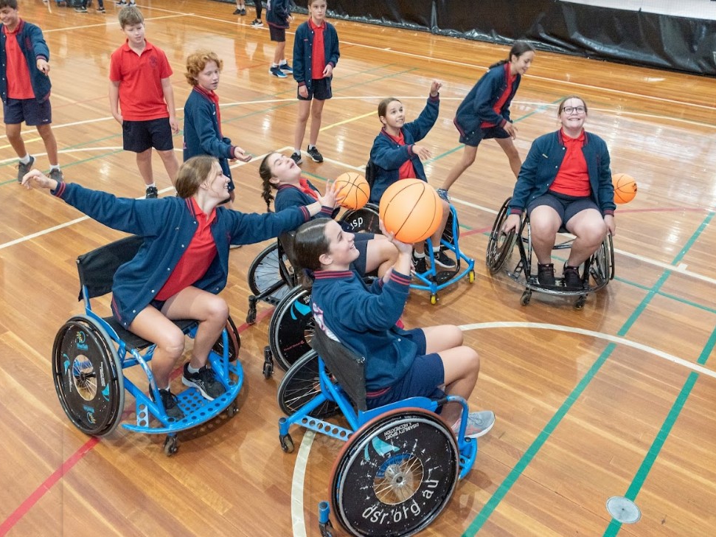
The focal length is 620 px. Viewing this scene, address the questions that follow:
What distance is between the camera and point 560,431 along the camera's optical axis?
3094 mm

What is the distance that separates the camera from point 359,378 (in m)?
2.37

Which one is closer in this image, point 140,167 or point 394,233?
point 394,233

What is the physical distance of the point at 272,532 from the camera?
256 cm

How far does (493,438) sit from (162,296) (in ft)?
5.76

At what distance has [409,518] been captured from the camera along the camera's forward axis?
8.13ft

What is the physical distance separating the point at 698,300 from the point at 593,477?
6.53ft

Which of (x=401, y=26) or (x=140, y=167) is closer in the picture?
(x=140, y=167)

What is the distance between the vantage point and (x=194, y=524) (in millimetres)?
2598

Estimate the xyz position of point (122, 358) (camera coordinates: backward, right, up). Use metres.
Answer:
(-2.92, -1.11, -0.42)

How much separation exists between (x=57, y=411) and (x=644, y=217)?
15.5 ft

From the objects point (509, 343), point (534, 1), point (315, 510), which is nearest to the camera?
point (315, 510)

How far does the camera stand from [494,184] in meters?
5.93

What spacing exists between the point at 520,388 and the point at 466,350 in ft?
2.90

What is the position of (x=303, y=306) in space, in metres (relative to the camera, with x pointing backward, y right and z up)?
(-3.26, -0.29, -0.20)

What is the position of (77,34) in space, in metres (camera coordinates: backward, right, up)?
(-11.80, -5.31, 4.44)

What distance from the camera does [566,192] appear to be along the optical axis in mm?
4062

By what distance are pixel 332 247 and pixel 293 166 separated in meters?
1.18

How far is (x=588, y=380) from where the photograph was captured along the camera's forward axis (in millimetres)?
3456

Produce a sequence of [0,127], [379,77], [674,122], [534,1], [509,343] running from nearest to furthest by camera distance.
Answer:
1. [0,127]
2. [509,343]
3. [674,122]
4. [379,77]
5. [534,1]

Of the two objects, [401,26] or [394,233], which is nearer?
[394,233]

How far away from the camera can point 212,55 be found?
4.13 metres

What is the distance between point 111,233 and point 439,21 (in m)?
9.49
